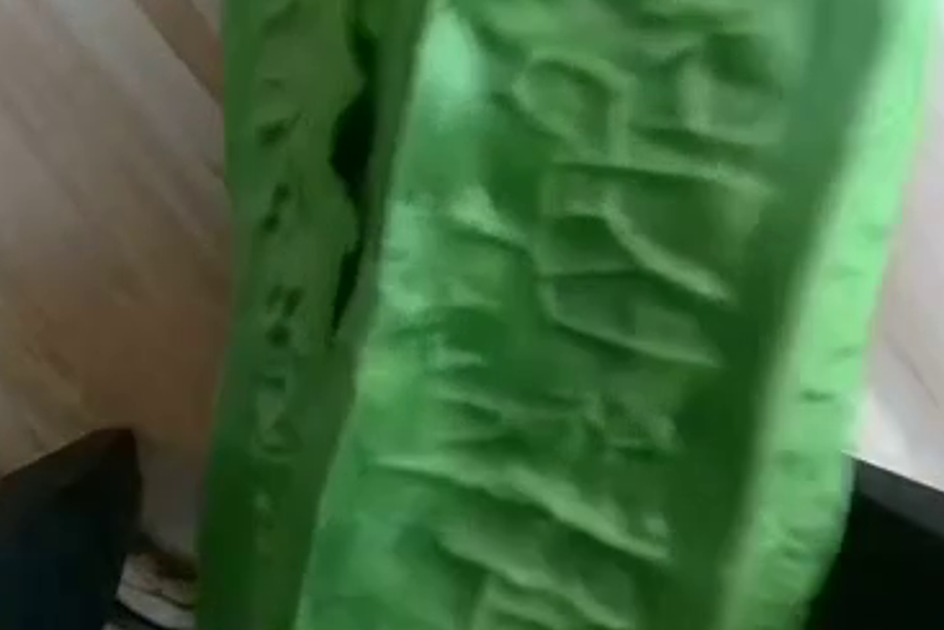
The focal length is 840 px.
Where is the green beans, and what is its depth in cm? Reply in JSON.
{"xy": [554, 371], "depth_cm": 6.7}
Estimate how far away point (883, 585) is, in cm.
7.9
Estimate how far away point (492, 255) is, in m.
0.066
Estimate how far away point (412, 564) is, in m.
0.069
